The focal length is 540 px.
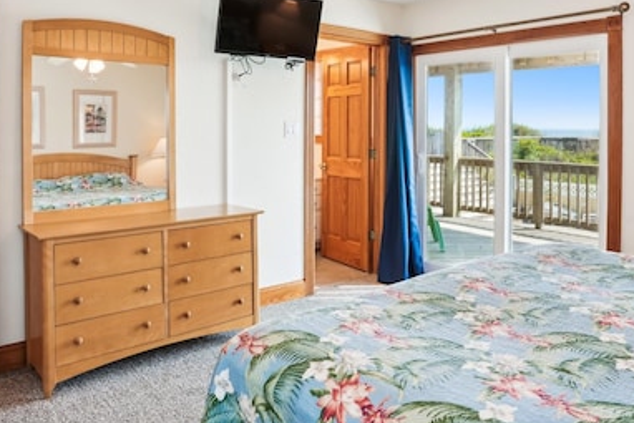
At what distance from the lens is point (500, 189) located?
4117mm

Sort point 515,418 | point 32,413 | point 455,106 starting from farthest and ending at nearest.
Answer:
point 455,106
point 32,413
point 515,418

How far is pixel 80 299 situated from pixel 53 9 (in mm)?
1581

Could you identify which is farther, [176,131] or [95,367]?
[176,131]

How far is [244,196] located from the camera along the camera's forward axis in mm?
3935

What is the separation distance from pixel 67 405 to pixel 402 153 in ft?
9.70

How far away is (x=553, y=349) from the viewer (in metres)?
1.39

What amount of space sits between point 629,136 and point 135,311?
311cm

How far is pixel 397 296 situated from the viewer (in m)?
1.85

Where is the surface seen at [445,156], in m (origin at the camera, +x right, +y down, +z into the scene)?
(1.12, -0.48, 4.60)

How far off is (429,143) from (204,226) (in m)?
2.33

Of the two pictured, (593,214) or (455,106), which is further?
(455,106)

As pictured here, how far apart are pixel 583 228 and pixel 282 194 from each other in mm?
2215

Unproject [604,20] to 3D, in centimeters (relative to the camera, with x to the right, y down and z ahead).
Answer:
(188, -124, 331)

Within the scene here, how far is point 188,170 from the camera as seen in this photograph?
362 cm

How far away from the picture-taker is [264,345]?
4.94 feet

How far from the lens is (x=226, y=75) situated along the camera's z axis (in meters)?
3.71

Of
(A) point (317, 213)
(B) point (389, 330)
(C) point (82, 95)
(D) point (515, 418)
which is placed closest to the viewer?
(D) point (515, 418)

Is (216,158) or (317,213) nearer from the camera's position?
(216,158)

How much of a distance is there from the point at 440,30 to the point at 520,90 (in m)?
0.88

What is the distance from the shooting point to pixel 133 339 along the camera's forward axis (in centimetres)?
302

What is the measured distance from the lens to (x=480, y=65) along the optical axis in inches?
165

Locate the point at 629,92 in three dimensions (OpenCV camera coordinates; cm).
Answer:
(199, -76, 325)
